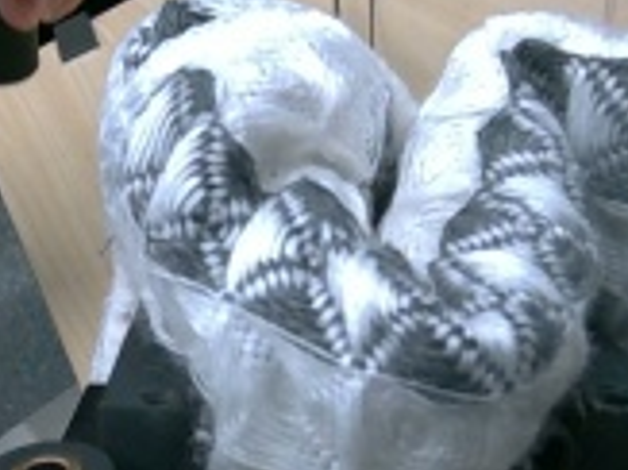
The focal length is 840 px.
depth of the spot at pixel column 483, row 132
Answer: 73 mm.
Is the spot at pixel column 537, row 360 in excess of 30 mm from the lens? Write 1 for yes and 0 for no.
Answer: 1
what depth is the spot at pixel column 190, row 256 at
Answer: 66 mm.
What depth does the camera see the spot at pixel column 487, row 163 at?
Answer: 70 mm.
